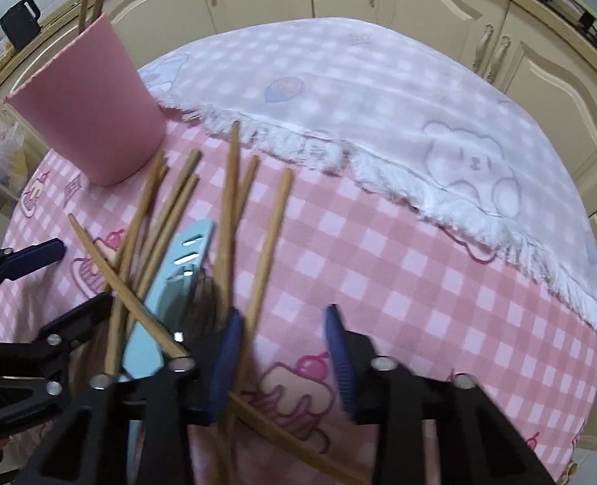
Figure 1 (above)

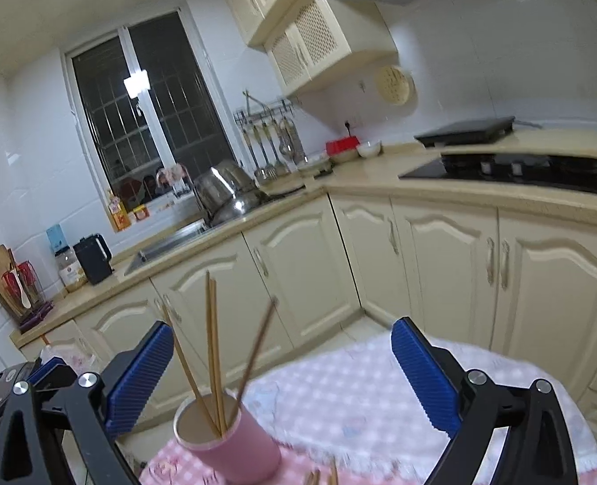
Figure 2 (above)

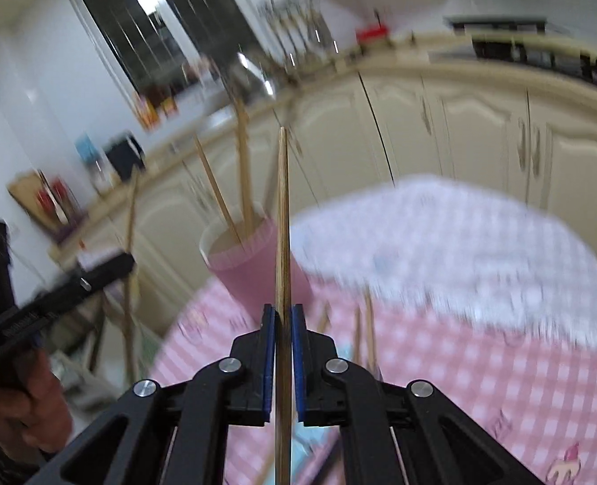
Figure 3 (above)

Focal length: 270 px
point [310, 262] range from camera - 13.8 in
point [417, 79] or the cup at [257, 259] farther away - Point [417, 79]
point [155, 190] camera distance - 40.3 in
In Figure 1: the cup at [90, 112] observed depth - 4.4 in
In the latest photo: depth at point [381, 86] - 37.8 in
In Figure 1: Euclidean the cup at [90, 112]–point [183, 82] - 4.4 in
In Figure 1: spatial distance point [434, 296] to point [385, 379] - 2.7 in
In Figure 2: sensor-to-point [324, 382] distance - 13.8 in
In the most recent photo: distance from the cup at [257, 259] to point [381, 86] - 41.1 in
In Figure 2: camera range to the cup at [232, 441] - 7.8 in
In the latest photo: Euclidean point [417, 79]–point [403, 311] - 33.2 in
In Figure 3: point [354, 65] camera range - 40.3 in
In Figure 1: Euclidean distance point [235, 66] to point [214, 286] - 7.5 in
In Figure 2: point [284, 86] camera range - 61.9 in
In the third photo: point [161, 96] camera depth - 53.3 in
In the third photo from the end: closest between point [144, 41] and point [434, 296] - Point [434, 296]
